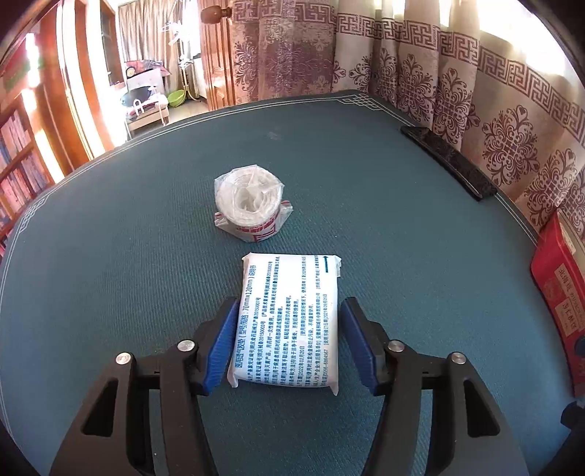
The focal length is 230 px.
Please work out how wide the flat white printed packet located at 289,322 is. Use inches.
1.9 in
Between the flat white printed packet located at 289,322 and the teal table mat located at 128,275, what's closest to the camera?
The flat white printed packet
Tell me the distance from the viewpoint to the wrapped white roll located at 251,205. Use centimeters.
12.3 cm
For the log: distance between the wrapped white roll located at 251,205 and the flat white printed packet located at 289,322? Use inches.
2.6 in
